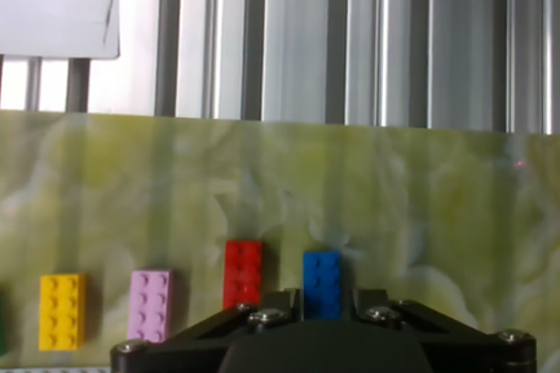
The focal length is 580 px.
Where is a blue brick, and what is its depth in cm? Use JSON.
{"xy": [322, 263], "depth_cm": 26.0}
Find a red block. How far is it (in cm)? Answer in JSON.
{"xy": [242, 271], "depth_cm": 25.8}
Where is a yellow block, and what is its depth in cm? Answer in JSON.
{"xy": [61, 289], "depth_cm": 25.4}
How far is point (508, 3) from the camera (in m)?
0.287
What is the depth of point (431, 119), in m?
0.280
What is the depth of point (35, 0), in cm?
27.3
